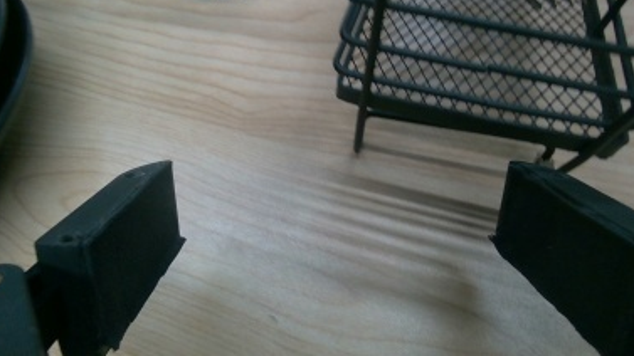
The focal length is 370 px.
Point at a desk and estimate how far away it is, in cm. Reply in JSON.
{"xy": [288, 205], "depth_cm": 12.3}
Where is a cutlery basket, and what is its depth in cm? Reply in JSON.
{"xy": [488, 54], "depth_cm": 16.4}
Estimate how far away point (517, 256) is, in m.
0.08
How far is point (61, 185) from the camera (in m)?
0.13
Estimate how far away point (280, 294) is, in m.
0.11
